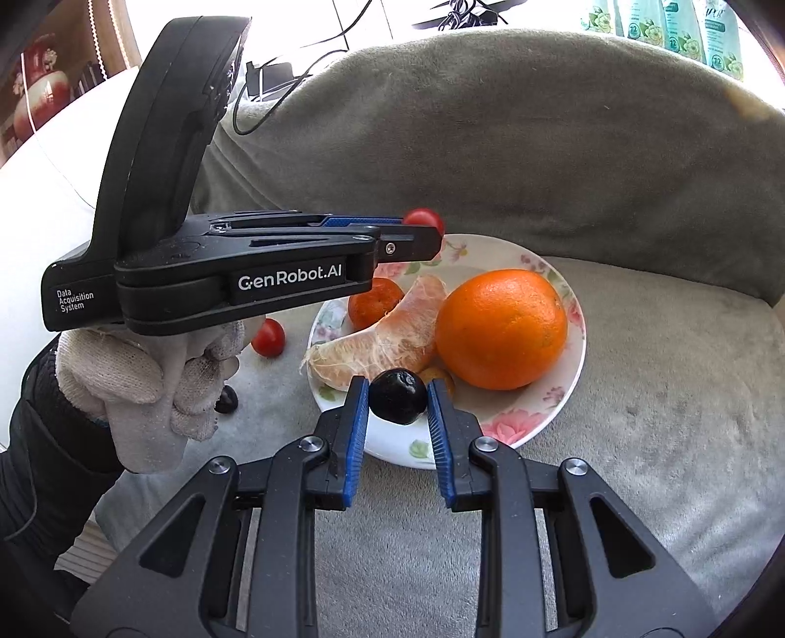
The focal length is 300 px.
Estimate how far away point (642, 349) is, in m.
0.158
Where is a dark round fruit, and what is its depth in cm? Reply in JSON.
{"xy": [397, 394], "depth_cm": 11.2}
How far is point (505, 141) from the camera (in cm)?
18.5
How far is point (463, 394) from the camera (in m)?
0.170
